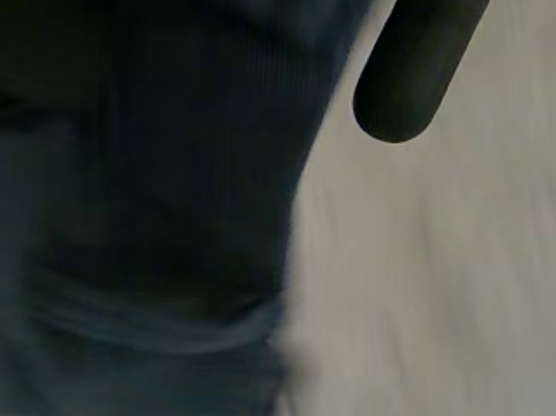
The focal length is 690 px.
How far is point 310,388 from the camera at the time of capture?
25.68 inches

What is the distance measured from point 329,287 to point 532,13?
0.931ft

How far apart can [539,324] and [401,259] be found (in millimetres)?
115

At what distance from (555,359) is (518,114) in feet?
0.642

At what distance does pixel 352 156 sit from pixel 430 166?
6.5 centimetres

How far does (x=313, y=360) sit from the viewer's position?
25.50 inches

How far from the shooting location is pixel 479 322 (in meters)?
0.607

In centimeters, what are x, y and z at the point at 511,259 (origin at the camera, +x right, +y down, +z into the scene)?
(18.5, 3.9, 59.3)

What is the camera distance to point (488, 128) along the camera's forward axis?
22.98 inches

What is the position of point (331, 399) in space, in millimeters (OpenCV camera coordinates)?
(44, 167, 648)

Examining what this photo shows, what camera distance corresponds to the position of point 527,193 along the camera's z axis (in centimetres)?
58.4

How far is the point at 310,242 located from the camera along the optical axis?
63.4 cm

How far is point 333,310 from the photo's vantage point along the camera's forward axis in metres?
0.637

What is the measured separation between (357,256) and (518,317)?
0.439 feet

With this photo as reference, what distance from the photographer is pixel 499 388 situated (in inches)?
24.01

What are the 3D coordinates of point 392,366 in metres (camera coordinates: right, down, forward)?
(0.095, 0.133, 0.630)

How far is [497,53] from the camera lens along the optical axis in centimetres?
57.4
